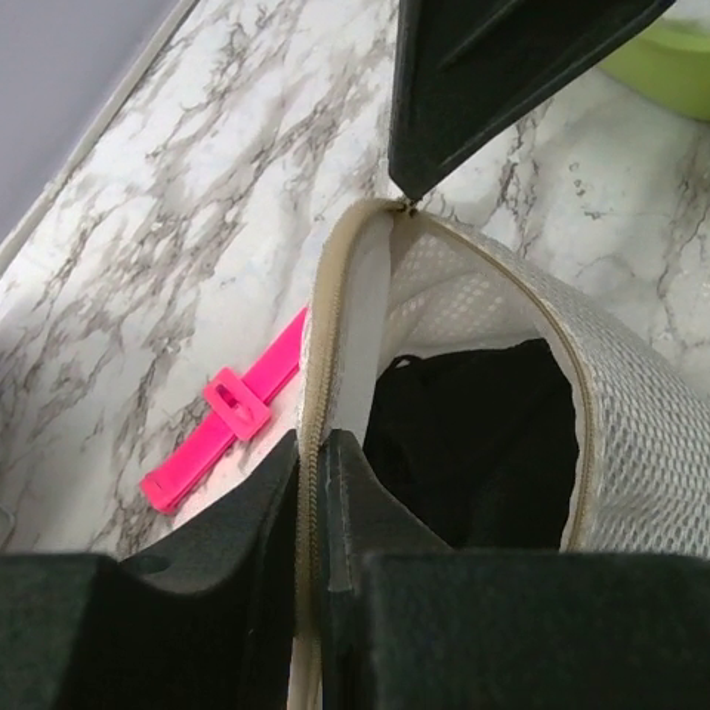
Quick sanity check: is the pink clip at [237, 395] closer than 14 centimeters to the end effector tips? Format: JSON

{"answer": false}

